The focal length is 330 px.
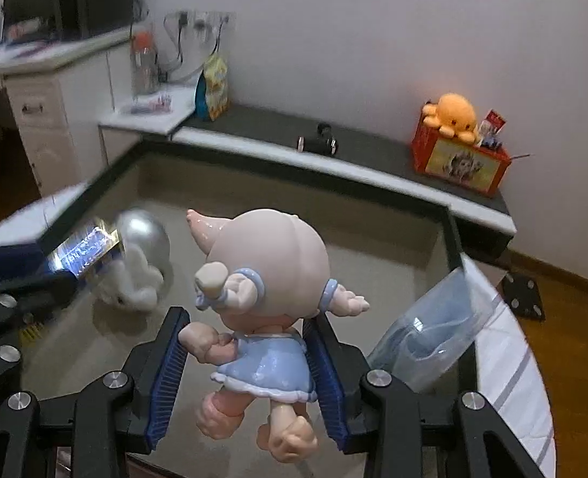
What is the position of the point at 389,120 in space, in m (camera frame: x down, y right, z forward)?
(-0.433, 0.365, 1.154)

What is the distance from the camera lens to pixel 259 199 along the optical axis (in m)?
0.285

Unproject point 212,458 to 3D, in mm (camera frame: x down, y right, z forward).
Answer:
(120, -39, 148)

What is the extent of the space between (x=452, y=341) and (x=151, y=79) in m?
1.331

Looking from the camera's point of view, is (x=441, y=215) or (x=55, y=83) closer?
(x=441, y=215)

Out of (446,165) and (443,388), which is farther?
(446,165)

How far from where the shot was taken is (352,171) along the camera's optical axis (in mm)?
970

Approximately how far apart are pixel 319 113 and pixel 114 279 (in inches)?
45.54

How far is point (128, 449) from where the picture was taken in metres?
0.058

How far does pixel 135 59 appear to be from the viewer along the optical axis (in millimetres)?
1018

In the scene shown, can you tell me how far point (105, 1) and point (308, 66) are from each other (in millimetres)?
774

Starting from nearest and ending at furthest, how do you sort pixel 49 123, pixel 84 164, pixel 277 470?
pixel 277 470
pixel 49 123
pixel 84 164

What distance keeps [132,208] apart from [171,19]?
115.1 centimetres

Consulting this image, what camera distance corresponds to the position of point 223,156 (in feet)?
0.886

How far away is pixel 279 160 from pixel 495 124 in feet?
3.687

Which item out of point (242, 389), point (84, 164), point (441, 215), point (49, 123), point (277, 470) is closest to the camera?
point (242, 389)

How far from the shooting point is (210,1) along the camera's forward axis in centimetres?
96.1

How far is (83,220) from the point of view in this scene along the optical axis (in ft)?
0.682

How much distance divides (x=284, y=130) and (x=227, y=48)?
398mm

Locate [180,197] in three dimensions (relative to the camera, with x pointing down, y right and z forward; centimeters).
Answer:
(-3.8, -10.4, 29.1)

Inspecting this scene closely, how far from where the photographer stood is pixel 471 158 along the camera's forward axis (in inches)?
37.63

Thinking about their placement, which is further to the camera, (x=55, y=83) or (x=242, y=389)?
(x=55, y=83)

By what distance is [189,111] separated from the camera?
1.056 metres
